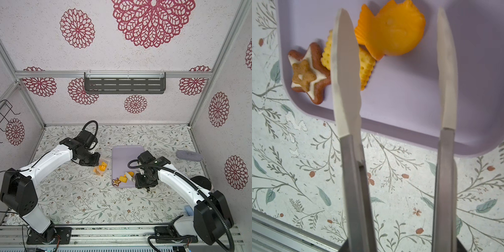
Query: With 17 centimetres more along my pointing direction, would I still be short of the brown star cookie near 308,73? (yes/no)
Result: no
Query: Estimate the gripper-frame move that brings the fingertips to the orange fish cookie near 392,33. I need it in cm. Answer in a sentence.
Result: Getting the fingertips onto the orange fish cookie near 392,33 requires moving 0.9 centimetres to the left, 10.3 centimetres up and 8.9 centimetres forward.
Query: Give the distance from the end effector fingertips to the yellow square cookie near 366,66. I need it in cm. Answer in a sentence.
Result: The Euclidean distance from the gripper fingertips to the yellow square cookie near 366,66 is 13.3 centimetres.
